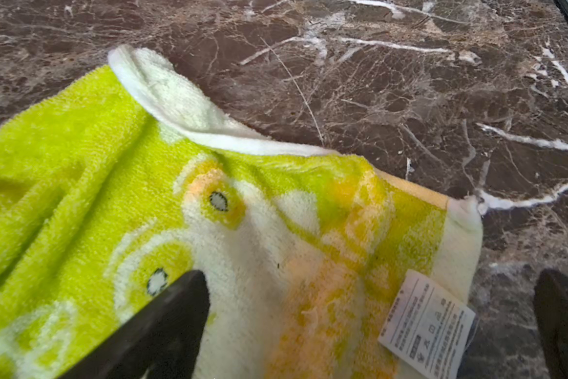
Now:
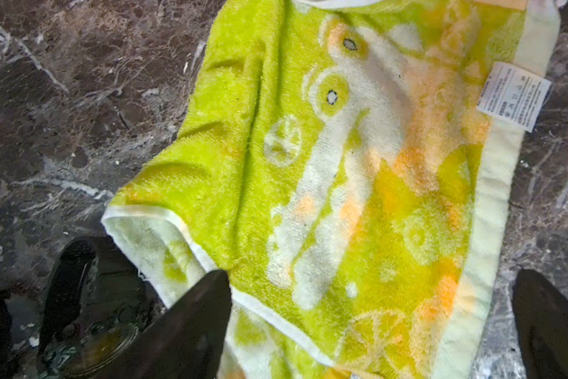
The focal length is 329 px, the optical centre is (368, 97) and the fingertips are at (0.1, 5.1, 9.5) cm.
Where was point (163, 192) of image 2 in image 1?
out of view
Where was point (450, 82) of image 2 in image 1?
[348, 290]
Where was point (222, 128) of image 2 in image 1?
out of view
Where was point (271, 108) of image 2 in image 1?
[32, 283]
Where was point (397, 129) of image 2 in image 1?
[251, 363]
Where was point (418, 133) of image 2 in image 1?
[284, 374]
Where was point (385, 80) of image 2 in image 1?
[255, 269]
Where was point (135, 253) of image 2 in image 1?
out of view
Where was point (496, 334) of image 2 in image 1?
out of view
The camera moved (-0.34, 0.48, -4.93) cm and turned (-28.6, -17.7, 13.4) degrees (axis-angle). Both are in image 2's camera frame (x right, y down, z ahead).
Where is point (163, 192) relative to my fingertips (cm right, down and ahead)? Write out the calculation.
Match in image 1: out of view, so can't triangulate
Estimated depth ≈ 21.3 cm
Right of the camera ≈ -13.3 cm
Down from the camera ≈ 5.7 cm
Offset = (right, down, depth) − fingertips = (-13.3, 5.7, 21.3) − (0.1, 5.1, 9.5) = (-13.4, 0.6, 11.8) cm
Between the fingers? no
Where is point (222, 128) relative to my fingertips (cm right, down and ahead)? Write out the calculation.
Match in image 1: out of view, so can't triangulate
Estimated depth ≈ 22.3 cm
Right of the camera = (x − centre x) × depth / focal length = (222 − 368) × 22.3 / 329 = -9.9 cm
Down from the camera = (y − centre y) × depth / focal length = (128 − 97) × 22.3 / 329 = 2.1 cm
Offset = (right, down, depth) − fingertips = (-9.9, 2.1, 22.3) − (0.1, 5.1, 9.5) = (-10.0, -3.0, 12.8) cm
Between the fingers? no
